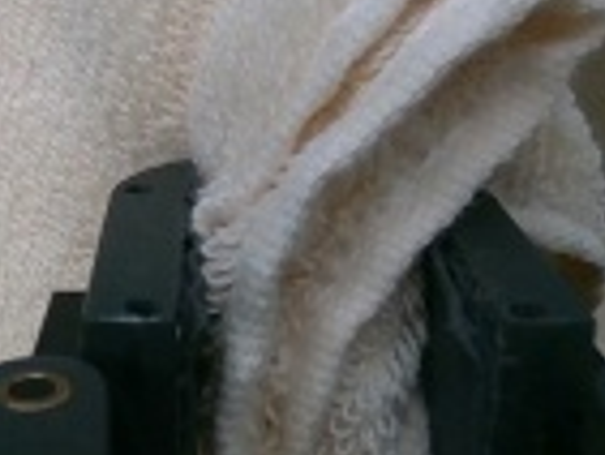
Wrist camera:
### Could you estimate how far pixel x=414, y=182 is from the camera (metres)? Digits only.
0.085

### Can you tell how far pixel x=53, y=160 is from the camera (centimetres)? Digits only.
10.2

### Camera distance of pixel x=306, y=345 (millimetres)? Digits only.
85

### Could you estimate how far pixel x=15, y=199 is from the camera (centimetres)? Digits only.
10.3

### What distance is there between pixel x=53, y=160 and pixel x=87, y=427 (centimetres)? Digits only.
4.5

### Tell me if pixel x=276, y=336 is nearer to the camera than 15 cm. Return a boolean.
True

